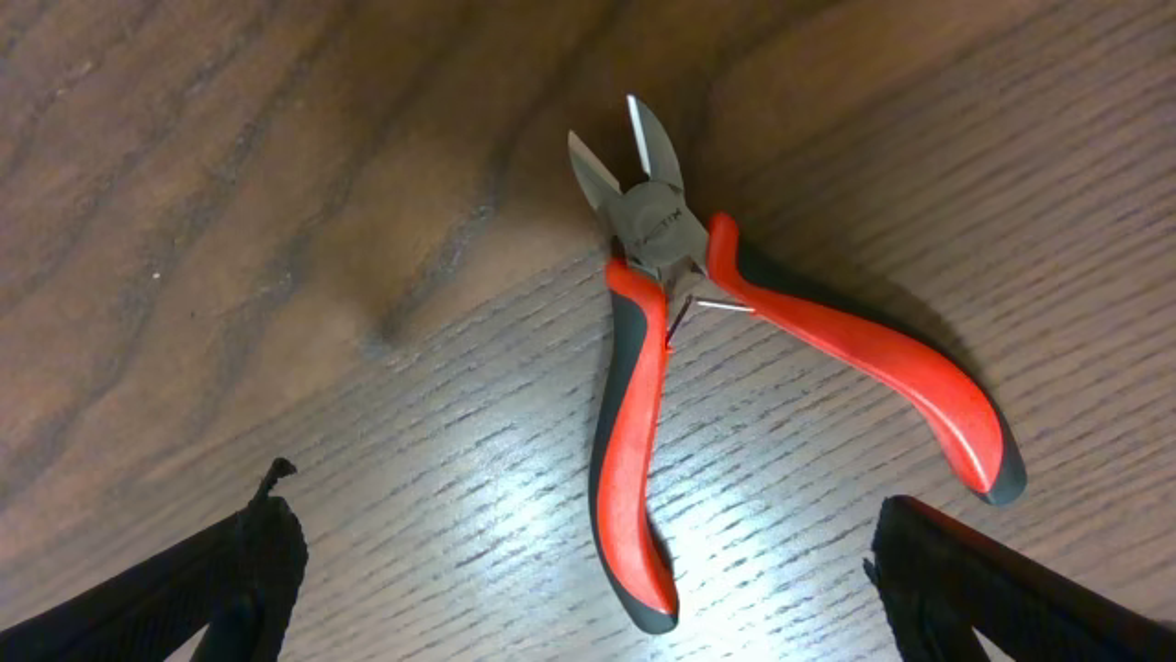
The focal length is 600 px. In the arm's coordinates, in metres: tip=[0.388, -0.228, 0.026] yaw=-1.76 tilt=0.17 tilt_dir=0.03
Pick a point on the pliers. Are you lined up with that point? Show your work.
Pliers: pixel (671, 247)
Going straight down, the gripper lands at: (587, 469)
Error right in the picture ≈ 0.015 m
Error up in the picture ≈ 0.045 m
Picture right, in the arm's axes = (cos(yaw), sin(yaw)) = (cos(-1.76), sin(-1.76)) = (-0.188, -0.982)
Picture up, in the arm's axes = (-sin(yaw), cos(yaw)) = (0.982, -0.188)
Move = error right × picture right + error up × picture up = 0.015 × (-0.188, -0.982) + 0.045 × (0.982, -0.188) = (0.041, -0.023) m
New position = tip + move = (0.388, -0.228) + (0.041, -0.023) = (0.429, -0.251) m
Length of the move = √(0.041² + (-0.023)²) = 0.047 m
Lined up (within 0.02 m)? 0.047 ≥ 0.02, so no
